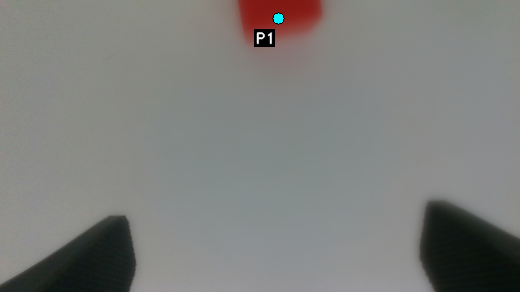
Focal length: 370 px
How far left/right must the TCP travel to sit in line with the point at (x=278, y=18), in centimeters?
Right by 0.8 cm
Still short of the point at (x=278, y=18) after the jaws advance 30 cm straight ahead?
No
